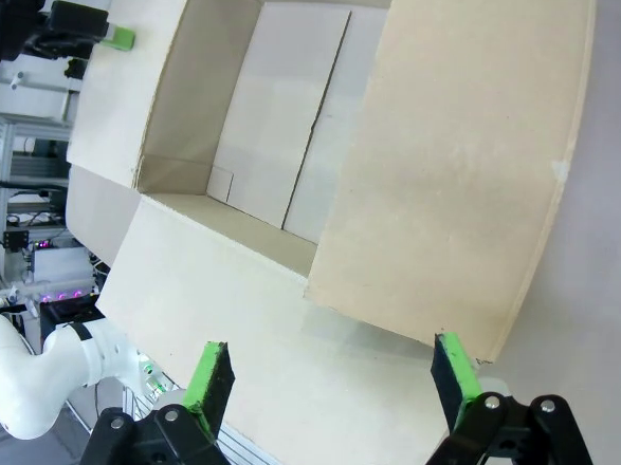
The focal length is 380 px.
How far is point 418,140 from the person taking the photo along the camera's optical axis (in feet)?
0.64

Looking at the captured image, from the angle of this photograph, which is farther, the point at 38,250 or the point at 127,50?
the point at 38,250

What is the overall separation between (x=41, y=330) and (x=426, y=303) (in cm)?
222.5

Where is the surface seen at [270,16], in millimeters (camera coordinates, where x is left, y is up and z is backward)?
(47, 253, -395)

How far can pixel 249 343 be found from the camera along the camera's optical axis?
280 millimetres

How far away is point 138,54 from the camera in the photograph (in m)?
0.35

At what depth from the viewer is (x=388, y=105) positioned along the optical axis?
19.6 cm

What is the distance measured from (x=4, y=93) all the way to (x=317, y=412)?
314.2 centimetres

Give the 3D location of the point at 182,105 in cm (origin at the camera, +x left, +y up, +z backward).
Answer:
(13.6, 13.5, -37.5)

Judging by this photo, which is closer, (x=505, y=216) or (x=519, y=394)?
(x=505, y=216)

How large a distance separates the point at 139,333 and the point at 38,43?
1.025 ft

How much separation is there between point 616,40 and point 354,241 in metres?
0.29

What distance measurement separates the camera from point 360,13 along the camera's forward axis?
1.118 ft

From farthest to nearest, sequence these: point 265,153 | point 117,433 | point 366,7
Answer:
1. point 265,153
2. point 366,7
3. point 117,433

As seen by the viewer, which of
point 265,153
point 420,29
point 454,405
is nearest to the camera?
point 454,405

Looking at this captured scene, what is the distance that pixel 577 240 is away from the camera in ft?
0.84

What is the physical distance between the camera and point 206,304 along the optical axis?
30.4 centimetres

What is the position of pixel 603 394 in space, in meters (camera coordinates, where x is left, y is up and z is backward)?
(-0.256, -0.141, -0.241)

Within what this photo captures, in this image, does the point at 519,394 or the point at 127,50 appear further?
the point at 127,50

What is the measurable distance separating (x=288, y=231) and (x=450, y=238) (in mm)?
219

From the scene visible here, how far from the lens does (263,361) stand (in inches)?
10.71

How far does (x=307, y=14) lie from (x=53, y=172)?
2336 mm

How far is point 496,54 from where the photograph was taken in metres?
0.18
